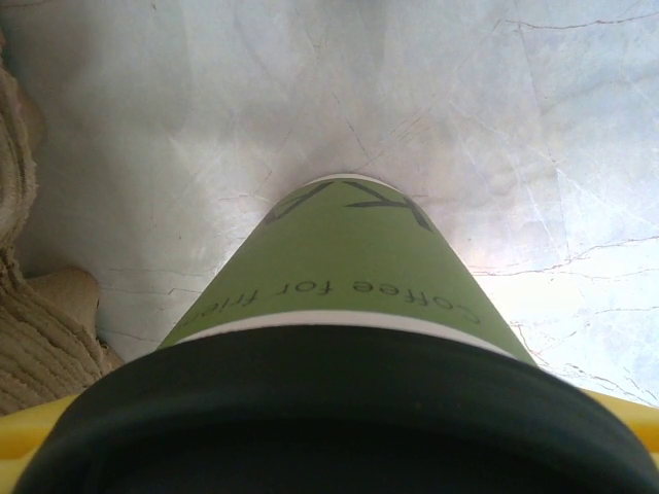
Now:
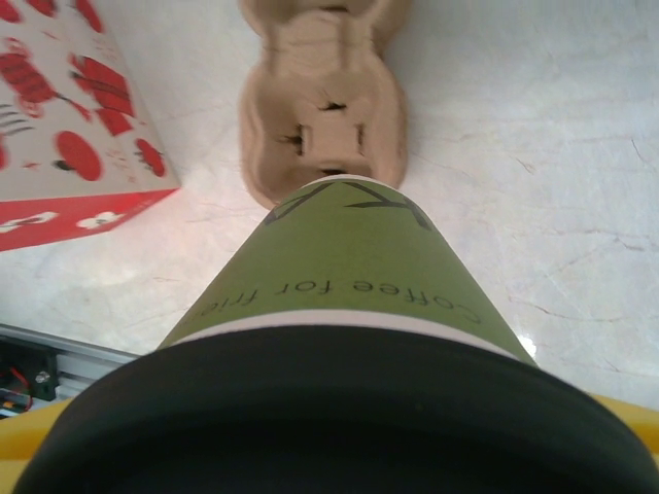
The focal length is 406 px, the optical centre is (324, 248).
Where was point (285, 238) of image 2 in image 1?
moved
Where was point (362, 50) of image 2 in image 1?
out of view
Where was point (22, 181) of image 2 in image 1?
out of view
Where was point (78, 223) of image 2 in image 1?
out of view
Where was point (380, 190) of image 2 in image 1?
moved
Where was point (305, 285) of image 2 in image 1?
moved
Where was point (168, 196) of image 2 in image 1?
out of view
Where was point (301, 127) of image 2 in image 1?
out of view
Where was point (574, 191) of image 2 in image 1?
hidden
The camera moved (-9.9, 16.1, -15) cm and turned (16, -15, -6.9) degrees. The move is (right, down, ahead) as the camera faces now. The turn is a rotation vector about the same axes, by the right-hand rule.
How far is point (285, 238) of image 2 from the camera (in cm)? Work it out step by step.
Match in image 1: it moved, so can't triangulate
Estimated depth ≈ 10.1 cm
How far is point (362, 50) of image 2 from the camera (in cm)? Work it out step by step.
Match in image 1: out of view, so can't triangulate
Estimated depth ≈ 23.6 cm
